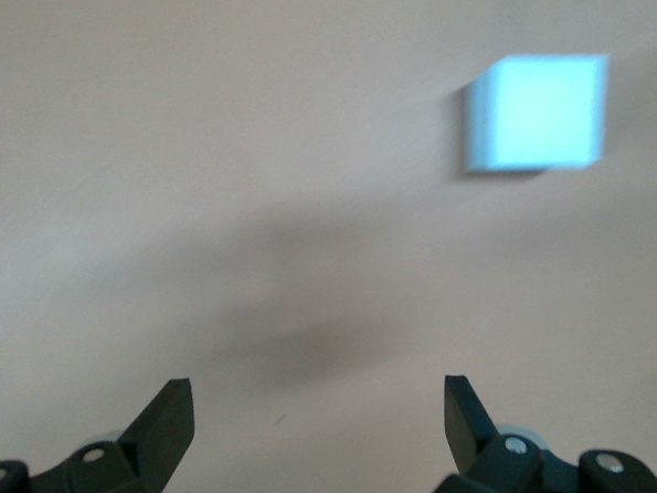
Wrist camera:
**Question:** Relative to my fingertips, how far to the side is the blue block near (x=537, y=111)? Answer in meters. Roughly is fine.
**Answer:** 0.12 meters right

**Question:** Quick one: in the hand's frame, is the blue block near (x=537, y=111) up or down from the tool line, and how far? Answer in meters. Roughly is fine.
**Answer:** 0.12 meters up

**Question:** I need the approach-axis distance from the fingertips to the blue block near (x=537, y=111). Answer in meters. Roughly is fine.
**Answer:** 0.10 meters

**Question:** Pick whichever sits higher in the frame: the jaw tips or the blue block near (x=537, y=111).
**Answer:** the blue block near (x=537, y=111)

